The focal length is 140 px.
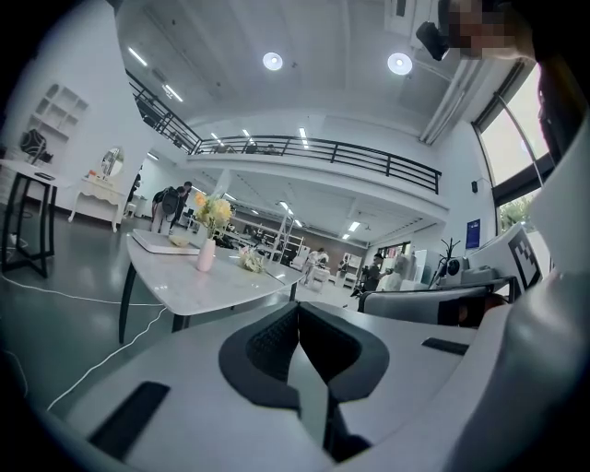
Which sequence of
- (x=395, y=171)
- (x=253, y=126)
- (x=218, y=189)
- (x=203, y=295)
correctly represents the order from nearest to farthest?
(x=203, y=295)
(x=395, y=171)
(x=218, y=189)
(x=253, y=126)

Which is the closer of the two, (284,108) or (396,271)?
(396,271)

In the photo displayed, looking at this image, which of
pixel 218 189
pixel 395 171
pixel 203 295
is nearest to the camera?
pixel 203 295

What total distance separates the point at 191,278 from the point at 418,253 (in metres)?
3.538

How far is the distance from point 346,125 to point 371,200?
98.77 inches

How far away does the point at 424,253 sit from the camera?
2182 mm

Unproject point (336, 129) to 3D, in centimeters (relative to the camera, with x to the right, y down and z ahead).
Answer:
(117.0, -309.3, 341.2)

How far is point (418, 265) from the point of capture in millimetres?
2254

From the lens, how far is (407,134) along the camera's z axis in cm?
274.2

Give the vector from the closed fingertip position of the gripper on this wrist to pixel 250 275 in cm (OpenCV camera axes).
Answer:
(-23.3, 14.0, 53.2)

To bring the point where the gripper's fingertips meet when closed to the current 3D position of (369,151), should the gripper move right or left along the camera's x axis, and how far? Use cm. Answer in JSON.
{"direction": "right", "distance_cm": 168.9}

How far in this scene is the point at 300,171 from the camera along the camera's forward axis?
2.807m

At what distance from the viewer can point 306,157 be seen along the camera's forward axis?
3.094 meters

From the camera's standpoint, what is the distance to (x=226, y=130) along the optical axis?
17.931 feet

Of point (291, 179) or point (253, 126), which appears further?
point (253, 126)

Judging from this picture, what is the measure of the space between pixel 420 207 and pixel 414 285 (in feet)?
4.943

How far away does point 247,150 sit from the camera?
3580 mm

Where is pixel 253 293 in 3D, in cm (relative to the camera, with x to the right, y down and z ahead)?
(-14.8, 19.9, 44.2)

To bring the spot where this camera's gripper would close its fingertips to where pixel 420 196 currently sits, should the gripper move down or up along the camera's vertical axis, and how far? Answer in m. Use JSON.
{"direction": "up", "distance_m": 0.807}

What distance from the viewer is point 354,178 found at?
2.526 meters

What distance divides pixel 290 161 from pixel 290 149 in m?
0.752

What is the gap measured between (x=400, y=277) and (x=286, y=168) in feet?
11.851

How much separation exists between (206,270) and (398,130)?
4.999m

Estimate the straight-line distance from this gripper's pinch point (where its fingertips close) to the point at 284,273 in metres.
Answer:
0.887

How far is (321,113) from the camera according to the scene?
130.64 inches

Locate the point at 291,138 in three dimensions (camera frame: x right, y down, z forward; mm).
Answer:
(-129, -2506, 3187)

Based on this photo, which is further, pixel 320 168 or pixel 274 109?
pixel 274 109
